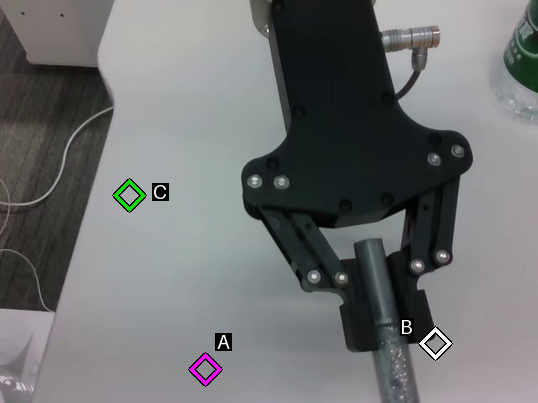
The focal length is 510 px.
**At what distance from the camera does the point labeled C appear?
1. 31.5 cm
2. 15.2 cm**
1

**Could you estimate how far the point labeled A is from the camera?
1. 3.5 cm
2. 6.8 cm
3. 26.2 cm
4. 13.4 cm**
3

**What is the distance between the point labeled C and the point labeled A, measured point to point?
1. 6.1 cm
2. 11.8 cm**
2

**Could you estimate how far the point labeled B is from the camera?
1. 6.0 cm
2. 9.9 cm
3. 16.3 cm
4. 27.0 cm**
4

